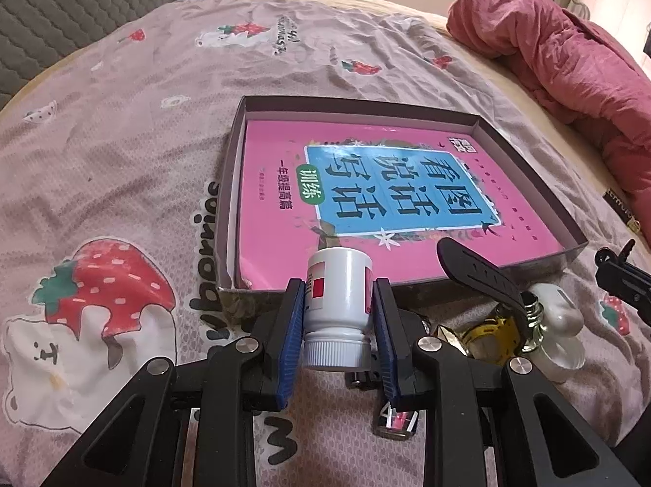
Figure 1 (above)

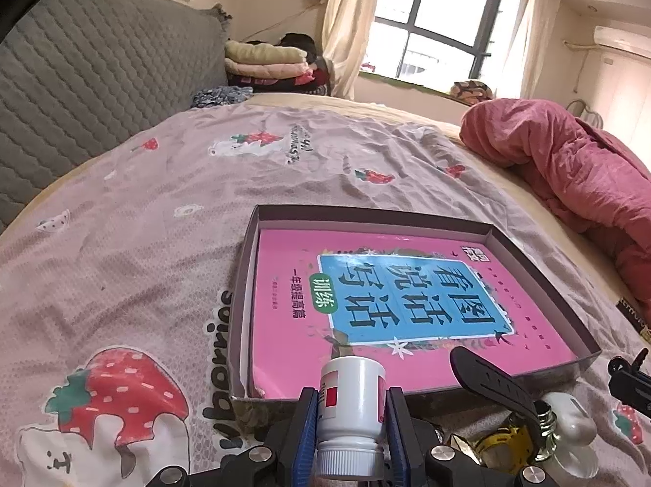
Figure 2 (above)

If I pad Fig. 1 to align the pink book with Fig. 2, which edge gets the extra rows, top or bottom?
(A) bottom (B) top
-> (B)
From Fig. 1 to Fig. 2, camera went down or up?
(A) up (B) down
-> (A)
